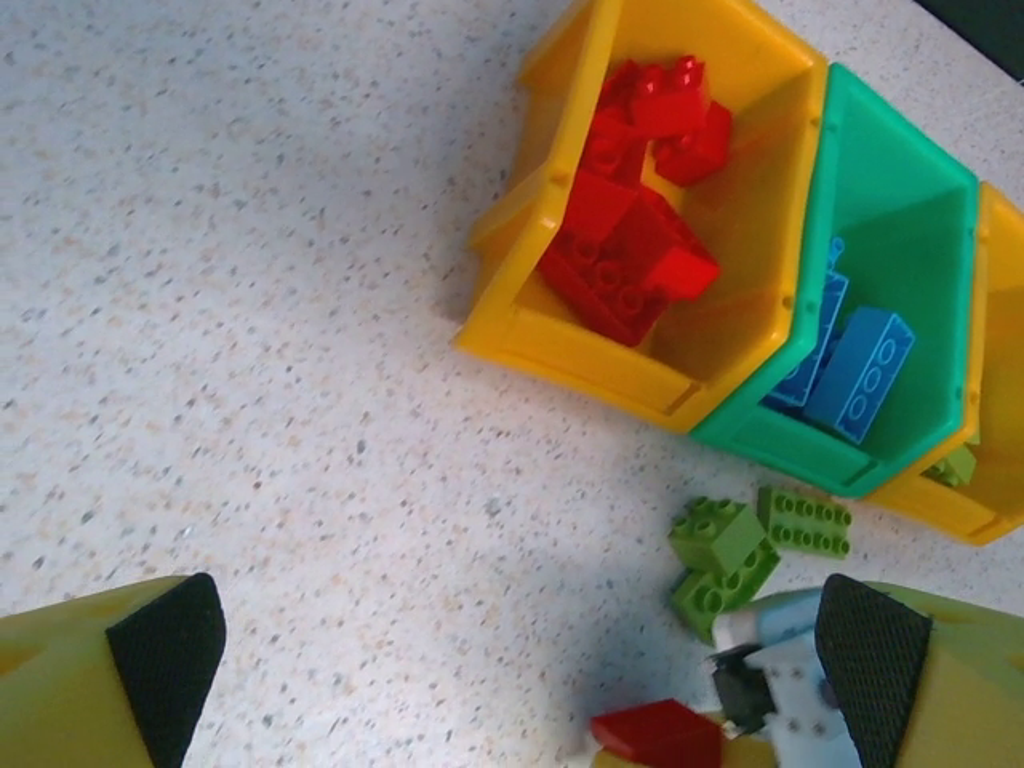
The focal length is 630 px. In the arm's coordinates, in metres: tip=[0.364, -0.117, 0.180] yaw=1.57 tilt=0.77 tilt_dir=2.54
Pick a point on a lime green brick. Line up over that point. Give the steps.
Lime green brick: at (706, 596)
Where the gripper would land: (316, 523)
Offset right in the picture ≈ 0.185 m
Offset up in the picture ≈ -0.040 m
Picture right, in the arm's axes = (cos(yaw), sin(yaw)) = (cos(1.57), sin(1.57)) = (0.001, 1.000)
Picture up, in the arm's axes = (-sin(yaw), cos(yaw)) = (-1.000, 0.001)
Move = offset right × picture right + offset up × picture up = 0.185 × (0.001, 1.000) + (-0.040) × (-1.000, 0.001) = (0.040, 0.185) m
Goal = tip + move = (0.364, -0.117) + (0.040, 0.185) = (0.404, 0.068) m
Distance to move = √(0.040² + 0.185²) = 0.189 m
Lined up already (within 0.02 m)? 0.189 ≥ 0.02, so no
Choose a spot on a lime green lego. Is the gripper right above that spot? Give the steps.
Lime green lego: at (805, 524)
Where the gripper would land: (316, 523)
Offset right in the picture ≈ 0.261 m
Offset up in the picture ≈ -0.008 m
Picture right, in the arm's axes = (cos(yaw), sin(yaw)) = (cos(1.57), sin(1.57)) = (0.001, 1.000)
Picture up, in the arm's axes = (-sin(yaw), cos(yaw)) = (-1.000, 0.001)
Move = offset right × picture right + offset up × picture up = 0.261 × (0.001, 1.000) + (-0.008) × (-1.000, 0.001) = (0.008, 0.261) m
Goal = tip + move = (0.364, -0.117) + (0.008, 0.261) = (0.372, 0.144) m
Distance to move = √(0.008² + 0.261²) = 0.261 m
Lined up (within 0.02 m)? 0.261 ≥ 0.02, so no
